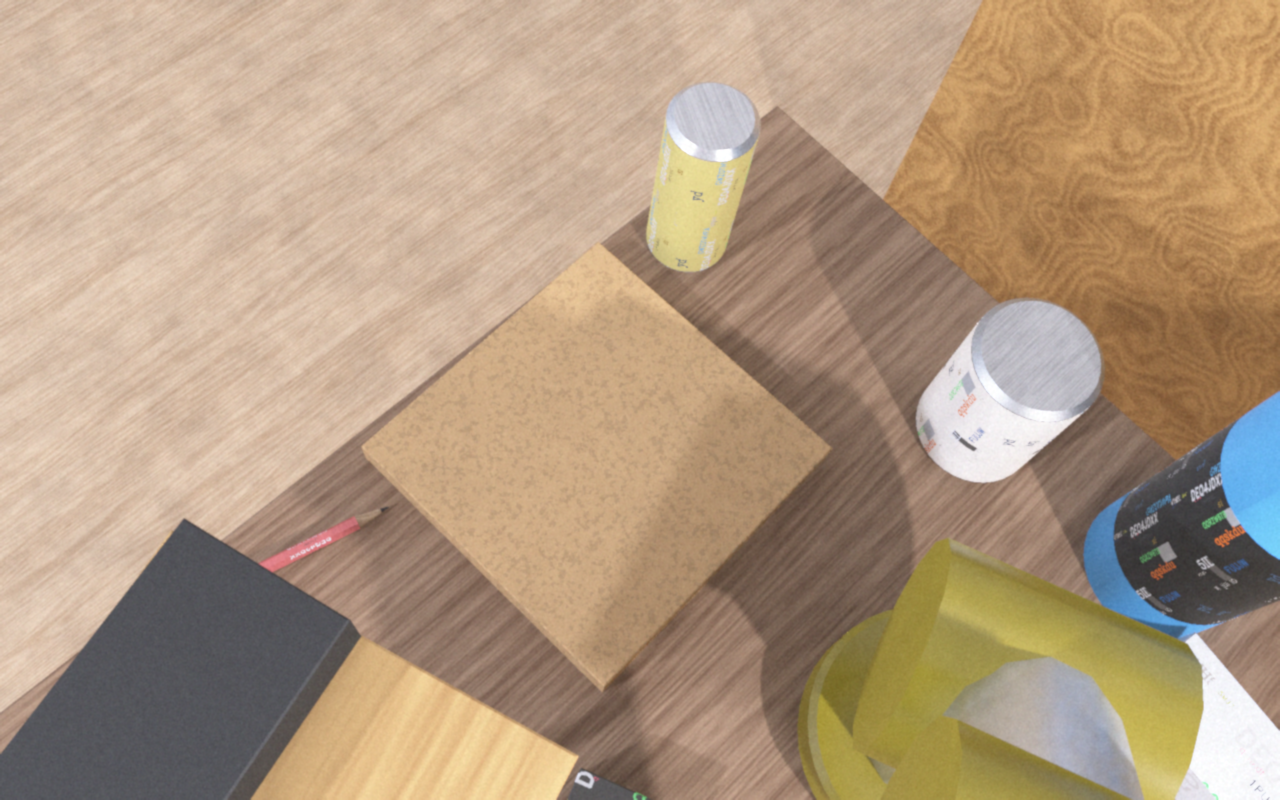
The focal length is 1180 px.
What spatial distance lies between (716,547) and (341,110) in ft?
4.017

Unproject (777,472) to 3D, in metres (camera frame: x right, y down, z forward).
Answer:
(0.081, 0.043, 0.697)

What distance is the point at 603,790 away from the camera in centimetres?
60.4

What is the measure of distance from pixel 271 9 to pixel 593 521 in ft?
4.445

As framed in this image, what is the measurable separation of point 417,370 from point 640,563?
93.5 centimetres

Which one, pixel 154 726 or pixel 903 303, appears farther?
pixel 903 303

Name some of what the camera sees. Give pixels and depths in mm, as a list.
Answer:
- box (597, 461): 690 mm

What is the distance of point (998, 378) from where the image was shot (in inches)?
24.89

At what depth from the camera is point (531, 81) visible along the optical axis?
1737 millimetres

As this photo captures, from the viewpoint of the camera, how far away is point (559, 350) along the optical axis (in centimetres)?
71.5

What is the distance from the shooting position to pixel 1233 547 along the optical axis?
57.5cm

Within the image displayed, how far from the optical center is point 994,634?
0.482m

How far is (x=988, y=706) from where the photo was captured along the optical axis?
0.455 meters

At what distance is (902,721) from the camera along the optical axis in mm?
484

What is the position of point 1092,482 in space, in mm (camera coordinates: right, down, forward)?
(280, 51, 734)

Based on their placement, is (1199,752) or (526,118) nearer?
(1199,752)

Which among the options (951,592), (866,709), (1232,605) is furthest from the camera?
(1232,605)

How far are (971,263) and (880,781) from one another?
80.4cm
